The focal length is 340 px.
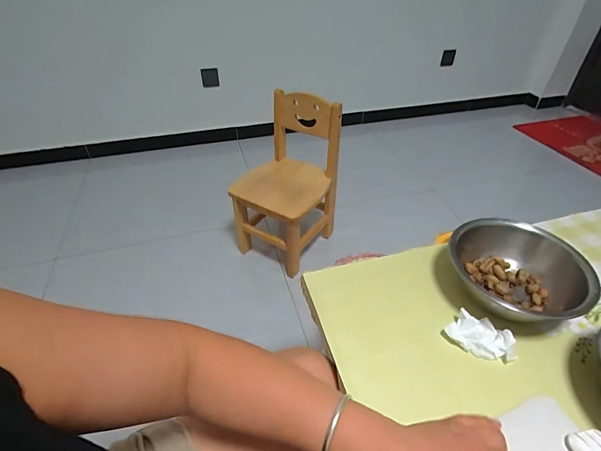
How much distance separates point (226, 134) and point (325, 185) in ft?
3.289

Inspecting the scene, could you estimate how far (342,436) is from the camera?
300mm

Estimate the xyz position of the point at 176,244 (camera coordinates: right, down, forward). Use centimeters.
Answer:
(-48.4, 7.5, 133.8)

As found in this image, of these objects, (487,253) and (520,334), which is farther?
(487,253)

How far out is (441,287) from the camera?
595 mm

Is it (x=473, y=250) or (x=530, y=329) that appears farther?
(x=473, y=250)

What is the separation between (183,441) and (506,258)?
1.798 ft

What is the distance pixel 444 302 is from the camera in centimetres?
57.2

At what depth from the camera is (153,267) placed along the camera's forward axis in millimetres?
1357

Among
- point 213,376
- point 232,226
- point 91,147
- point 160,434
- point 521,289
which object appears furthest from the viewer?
point 91,147

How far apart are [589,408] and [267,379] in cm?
40.3

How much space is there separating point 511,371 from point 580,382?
0.282 feet

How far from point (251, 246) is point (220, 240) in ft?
0.400

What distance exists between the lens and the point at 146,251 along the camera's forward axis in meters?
1.347

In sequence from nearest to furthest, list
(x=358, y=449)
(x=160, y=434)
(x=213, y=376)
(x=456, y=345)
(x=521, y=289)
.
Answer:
1. (x=358, y=449)
2. (x=213, y=376)
3. (x=160, y=434)
4. (x=456, y=345)
5. (x=521, y=289)

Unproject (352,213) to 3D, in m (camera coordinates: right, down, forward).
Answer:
(0.246, -0.059, 1.627)

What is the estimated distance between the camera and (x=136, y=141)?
1.769m

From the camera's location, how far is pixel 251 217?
1210mm

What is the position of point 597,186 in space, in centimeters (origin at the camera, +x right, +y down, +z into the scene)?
(148.0, -19.5, 171.2)

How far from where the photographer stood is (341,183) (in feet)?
5.274

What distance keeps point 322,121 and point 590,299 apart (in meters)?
0.903

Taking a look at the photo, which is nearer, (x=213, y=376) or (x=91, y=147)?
(x=213, y=376)

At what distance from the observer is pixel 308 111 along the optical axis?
1.145 meters
